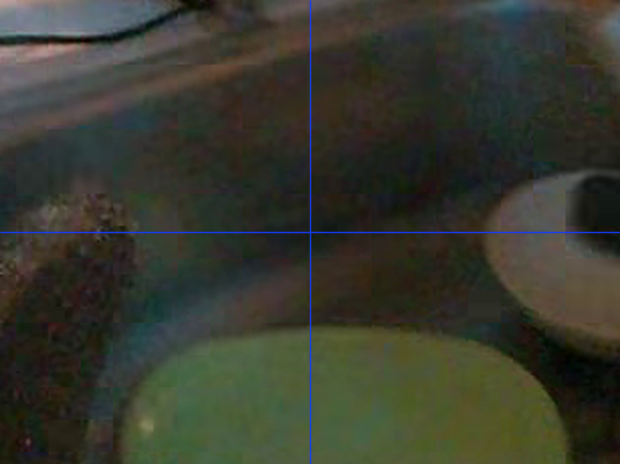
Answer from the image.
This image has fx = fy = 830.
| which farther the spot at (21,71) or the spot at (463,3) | the spot at (463,3) |
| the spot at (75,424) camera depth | 88 mm |
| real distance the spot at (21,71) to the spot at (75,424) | 434 mm |
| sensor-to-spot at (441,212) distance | 606 mm |
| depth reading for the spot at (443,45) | 567 mm |
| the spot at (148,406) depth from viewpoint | 475 mm |
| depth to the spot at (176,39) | 519 mm |
